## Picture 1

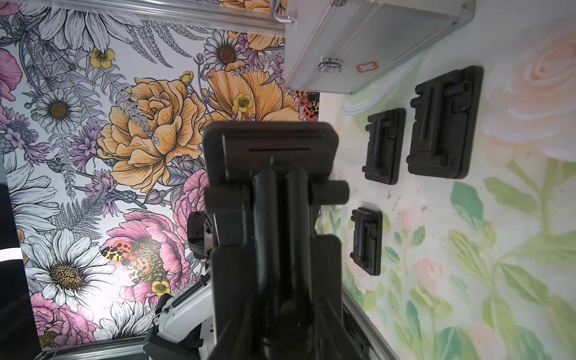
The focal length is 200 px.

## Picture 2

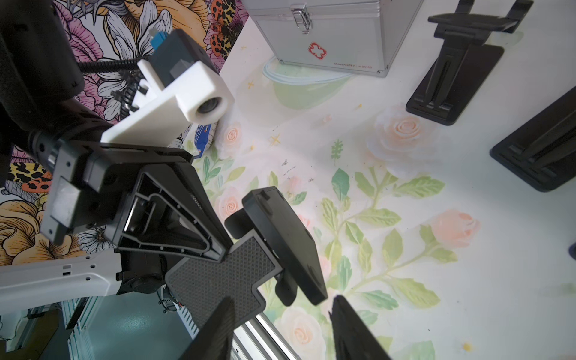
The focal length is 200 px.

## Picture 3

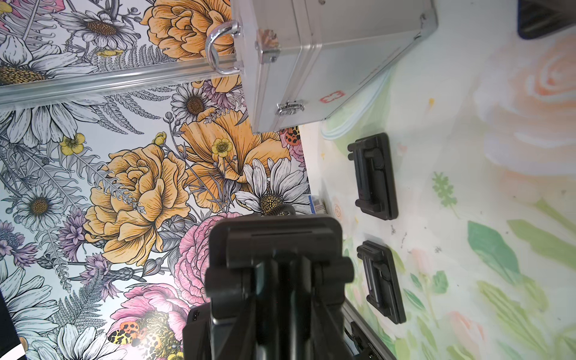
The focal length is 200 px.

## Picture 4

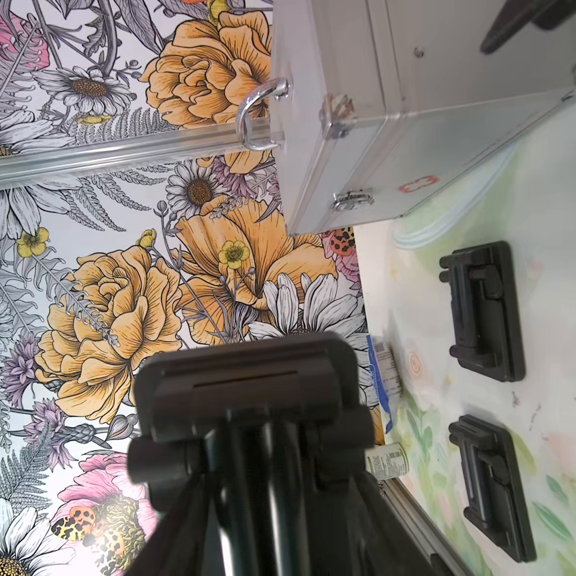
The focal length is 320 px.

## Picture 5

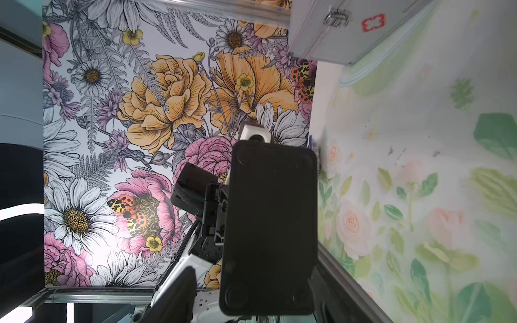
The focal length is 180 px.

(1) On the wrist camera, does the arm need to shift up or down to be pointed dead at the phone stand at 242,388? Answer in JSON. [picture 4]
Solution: {"value": "up"}
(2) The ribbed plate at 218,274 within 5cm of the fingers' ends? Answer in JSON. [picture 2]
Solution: {"value": false}
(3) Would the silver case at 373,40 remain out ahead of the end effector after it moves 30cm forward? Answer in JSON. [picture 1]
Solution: {"value": false}
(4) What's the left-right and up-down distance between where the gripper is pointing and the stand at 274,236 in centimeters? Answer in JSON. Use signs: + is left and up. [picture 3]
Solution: {"left_cm": 0.4, "up_cm": 3.1}
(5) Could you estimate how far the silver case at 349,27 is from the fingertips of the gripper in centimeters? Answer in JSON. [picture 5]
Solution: {"value_cm": 39.9}
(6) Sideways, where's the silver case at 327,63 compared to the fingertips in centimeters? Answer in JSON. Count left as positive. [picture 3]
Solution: {"left_cm": -4.1}
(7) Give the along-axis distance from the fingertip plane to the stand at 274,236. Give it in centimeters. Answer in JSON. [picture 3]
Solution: {"value_cm": 0.7}
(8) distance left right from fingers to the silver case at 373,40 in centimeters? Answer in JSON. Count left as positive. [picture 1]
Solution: {"left_cm": -11.7}
